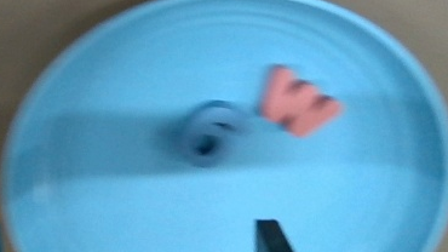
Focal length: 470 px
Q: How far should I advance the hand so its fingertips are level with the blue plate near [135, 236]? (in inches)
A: Still 2.6 inches.
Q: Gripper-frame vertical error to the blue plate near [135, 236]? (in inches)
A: It's 1.4 inches down.
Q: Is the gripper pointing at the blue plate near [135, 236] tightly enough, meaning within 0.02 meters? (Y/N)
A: N
